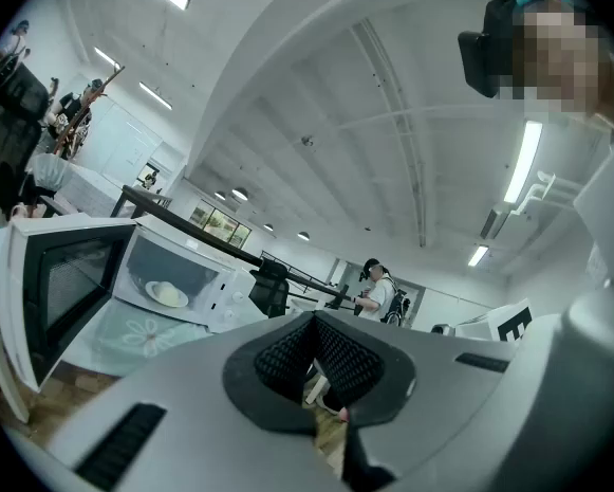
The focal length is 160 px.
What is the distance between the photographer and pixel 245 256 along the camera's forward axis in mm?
1319

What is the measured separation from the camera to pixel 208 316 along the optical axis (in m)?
0.506

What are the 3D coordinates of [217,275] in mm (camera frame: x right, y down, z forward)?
(-317, 107, 521)

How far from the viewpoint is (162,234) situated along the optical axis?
0.373 meters

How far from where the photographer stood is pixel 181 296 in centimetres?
49.7

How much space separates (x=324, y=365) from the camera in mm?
95

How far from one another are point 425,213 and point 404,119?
7.875 ft

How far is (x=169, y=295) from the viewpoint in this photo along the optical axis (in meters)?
0.438

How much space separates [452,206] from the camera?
2576 mm

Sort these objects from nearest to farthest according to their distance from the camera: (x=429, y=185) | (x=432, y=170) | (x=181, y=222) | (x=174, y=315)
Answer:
(x=174, y=315)
(x=181, y=222)
(x=432, y=170)
(x=429, y=185)

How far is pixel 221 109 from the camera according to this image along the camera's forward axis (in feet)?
4.327

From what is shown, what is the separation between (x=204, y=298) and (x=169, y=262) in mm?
267

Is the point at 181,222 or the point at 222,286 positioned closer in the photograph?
the point at 222,286

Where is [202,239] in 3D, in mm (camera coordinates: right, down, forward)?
(-771, -41, 1060)

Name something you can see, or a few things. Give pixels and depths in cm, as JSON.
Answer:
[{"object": "white boxy microwave", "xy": [221, 286], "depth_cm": 52.0}]

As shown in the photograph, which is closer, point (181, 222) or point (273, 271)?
point (181, 222)

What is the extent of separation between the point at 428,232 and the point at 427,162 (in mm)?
2463

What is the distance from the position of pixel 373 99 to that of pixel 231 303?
8.929 ft
